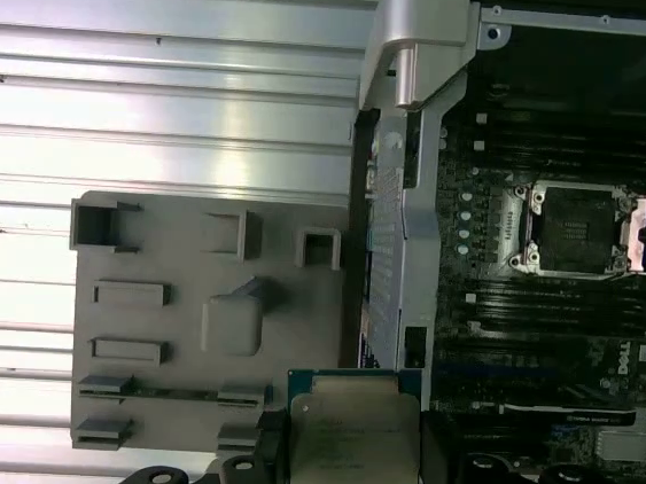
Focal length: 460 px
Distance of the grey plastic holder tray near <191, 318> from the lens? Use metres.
0.366 m

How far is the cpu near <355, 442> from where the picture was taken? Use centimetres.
14.3 cm

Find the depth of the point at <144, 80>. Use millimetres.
371 mm

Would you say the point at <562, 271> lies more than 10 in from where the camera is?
Yes

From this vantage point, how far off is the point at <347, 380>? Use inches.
5.8 in

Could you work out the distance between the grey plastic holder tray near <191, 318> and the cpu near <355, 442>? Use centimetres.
25.2 cm

